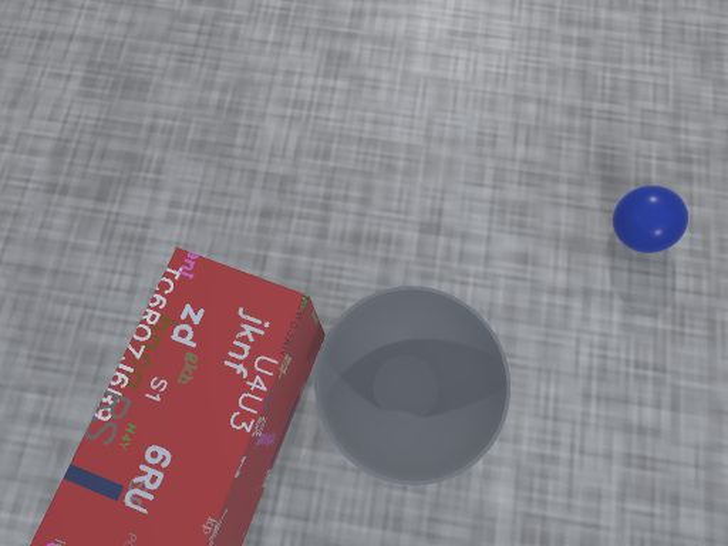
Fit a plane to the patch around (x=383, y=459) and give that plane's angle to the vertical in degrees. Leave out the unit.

28

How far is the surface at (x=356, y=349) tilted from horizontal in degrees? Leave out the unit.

54

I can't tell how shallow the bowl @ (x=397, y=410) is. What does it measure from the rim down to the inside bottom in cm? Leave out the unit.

5

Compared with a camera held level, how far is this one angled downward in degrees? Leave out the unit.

74

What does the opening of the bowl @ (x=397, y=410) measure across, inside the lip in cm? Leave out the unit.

10

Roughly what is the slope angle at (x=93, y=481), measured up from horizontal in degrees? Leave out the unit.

0

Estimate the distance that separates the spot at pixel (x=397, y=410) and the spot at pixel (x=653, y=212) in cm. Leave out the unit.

19

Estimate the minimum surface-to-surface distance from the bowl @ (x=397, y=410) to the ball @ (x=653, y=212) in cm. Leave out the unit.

12

